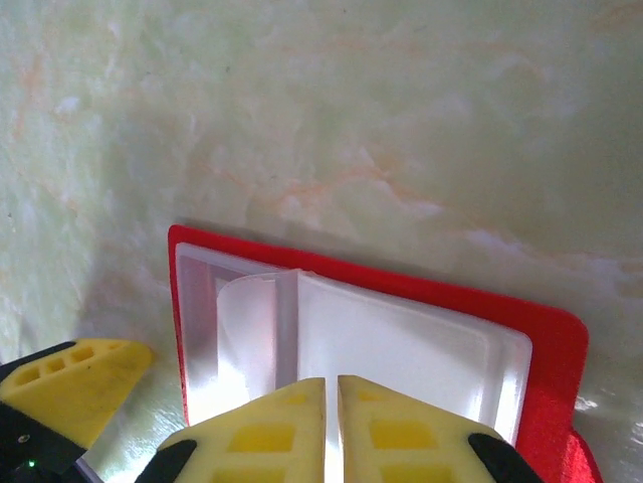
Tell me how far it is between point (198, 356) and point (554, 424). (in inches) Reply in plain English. Measured in 3D, the distance from point (198, 356) to point (554, 424) is 5.4 inches.
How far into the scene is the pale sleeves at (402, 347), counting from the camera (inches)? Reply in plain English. The estimated depth of the pale sleeves at (402, 347) from the camera is 4.5 inches.
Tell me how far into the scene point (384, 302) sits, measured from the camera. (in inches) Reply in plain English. Looking through the camera, point (384, 302) is about 4.5 inches away.
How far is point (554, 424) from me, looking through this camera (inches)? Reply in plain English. Point (554, 424) appears at a camera distance of 3.8 inches.
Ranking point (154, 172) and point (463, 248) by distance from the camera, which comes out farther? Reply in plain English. From the camera's viewpoint, the farther of point (154, 172) and point (463, 248) is point (154, 172).
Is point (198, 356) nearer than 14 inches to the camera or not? Yes.
